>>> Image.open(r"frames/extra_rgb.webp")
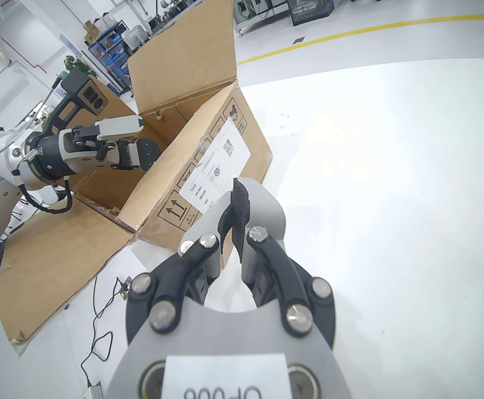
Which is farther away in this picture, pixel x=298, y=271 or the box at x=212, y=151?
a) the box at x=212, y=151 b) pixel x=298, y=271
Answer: a) the box at x=212, y=151
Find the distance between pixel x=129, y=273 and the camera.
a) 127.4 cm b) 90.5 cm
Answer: a) 127.4 cm
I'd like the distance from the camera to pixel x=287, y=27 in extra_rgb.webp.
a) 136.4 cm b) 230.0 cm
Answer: b) 230.0 cm
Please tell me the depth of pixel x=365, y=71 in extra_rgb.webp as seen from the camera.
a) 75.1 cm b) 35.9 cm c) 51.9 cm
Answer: b) 35.9 cm
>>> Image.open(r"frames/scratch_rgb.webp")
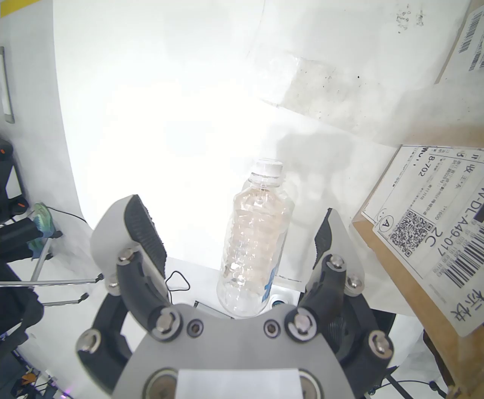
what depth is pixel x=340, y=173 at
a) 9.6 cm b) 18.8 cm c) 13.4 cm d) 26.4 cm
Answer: b) 18.8 cm
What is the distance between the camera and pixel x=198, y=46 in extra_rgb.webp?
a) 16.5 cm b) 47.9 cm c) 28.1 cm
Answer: c) 28.1 cm
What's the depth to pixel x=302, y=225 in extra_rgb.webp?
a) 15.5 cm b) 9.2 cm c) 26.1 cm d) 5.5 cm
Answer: c) 26.1 cm
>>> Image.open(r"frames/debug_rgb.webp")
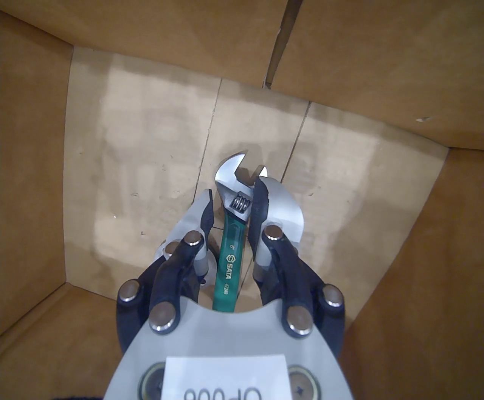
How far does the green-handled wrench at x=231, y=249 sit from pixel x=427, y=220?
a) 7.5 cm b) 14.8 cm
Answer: b) 14.8 cm
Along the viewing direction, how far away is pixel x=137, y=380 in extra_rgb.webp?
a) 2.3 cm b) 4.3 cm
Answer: b) 4.3 cm
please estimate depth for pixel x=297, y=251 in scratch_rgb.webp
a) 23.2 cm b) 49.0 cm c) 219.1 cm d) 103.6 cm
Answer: a) 23.2 cm
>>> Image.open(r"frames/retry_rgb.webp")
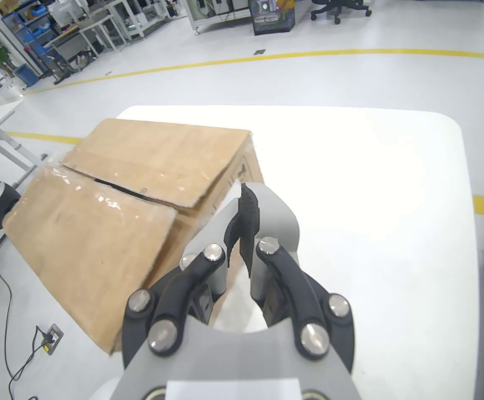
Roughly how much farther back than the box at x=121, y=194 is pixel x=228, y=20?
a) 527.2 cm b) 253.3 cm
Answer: b) 253.3 cm
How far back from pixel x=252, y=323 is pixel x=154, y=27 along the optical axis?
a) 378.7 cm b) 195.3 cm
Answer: a) 378.7 cm
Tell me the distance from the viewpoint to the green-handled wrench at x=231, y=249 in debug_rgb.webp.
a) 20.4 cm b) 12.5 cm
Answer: b) 12.5 cm
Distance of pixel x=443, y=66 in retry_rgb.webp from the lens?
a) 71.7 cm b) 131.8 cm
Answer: b) 131.8 cm
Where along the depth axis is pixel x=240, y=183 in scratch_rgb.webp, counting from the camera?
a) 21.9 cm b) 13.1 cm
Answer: a) 21.9 cm
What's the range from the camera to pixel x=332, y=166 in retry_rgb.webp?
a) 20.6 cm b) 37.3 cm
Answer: b) 37.3 cm
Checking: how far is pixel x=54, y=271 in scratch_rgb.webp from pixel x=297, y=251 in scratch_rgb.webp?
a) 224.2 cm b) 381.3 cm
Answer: a) 224.2 cm
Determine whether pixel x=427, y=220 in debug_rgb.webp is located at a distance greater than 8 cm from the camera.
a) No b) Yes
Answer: b) Yes
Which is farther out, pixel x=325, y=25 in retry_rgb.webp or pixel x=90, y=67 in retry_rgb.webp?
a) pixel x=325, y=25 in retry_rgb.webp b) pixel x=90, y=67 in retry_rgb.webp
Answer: b) pixel x=90, y=67 in retry_rgb.webp
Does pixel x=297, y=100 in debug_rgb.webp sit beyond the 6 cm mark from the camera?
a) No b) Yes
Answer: b) Yes
